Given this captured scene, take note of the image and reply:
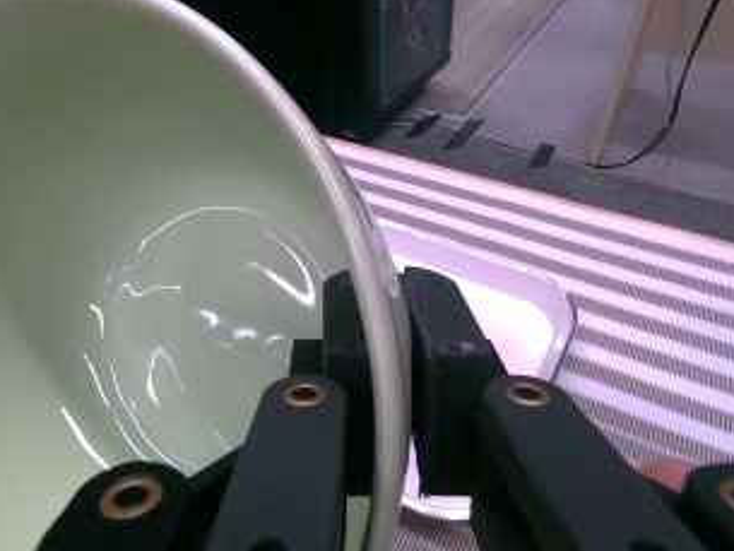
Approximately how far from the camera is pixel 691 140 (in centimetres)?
152.4

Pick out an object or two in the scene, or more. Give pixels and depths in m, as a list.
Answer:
- tray (508, 309): 0.295 m

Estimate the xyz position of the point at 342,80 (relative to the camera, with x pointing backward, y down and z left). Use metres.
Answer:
(-1.460, -0.543, 0.069)

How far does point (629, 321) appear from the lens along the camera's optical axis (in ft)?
0.950

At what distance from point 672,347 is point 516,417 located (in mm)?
251

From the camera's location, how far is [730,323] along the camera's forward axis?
0.285m

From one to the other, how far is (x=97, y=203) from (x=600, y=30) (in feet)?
7.849

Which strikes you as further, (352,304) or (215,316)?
(215,316)

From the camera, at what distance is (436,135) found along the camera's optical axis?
64.28 inches

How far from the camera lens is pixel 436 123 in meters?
1.679

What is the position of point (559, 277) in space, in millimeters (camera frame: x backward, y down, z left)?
(-314, 2, -113)

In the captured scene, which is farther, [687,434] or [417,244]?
[417,244]

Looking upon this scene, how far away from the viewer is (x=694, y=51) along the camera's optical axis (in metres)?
1.196

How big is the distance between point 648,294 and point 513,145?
1.363 m

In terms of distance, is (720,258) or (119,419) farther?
(720,258)

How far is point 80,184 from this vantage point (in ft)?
0.510

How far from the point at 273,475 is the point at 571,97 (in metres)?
1.923

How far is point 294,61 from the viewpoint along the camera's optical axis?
1.397 m
